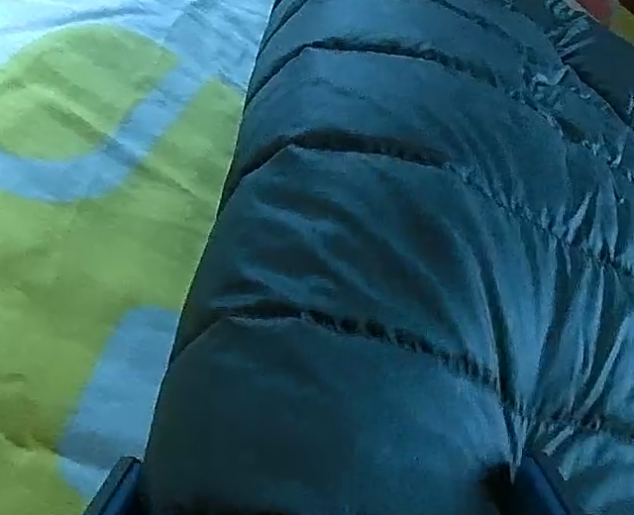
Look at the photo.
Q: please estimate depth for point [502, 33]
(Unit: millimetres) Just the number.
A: 206
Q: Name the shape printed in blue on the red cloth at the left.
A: The cloth is green, with a blue curved shape.
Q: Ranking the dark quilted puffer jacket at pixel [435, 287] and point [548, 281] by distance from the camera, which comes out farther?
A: point [548, 281]
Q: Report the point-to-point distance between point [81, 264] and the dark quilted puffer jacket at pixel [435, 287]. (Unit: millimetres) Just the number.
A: 101
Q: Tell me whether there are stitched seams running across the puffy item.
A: Yes, several stitched seams run across it.
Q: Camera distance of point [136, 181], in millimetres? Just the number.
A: 193
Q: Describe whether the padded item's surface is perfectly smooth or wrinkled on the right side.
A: It is wrinkled and puckered on the right side.
